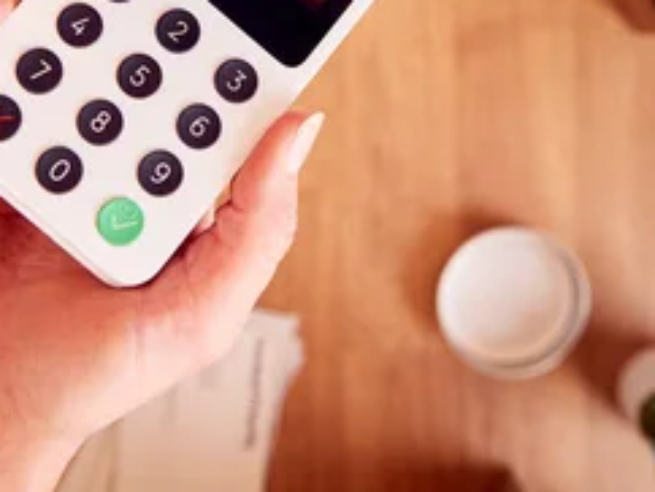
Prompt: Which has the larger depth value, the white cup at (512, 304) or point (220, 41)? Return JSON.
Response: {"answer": "white cup at (512, 304)"}

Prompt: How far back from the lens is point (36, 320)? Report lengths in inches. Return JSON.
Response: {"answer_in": 21.3}

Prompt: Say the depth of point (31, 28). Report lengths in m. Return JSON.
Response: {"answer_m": 0.546}

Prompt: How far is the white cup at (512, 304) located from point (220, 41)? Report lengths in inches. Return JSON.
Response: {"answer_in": 8.0}

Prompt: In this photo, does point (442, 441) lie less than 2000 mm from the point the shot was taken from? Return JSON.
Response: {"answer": true}

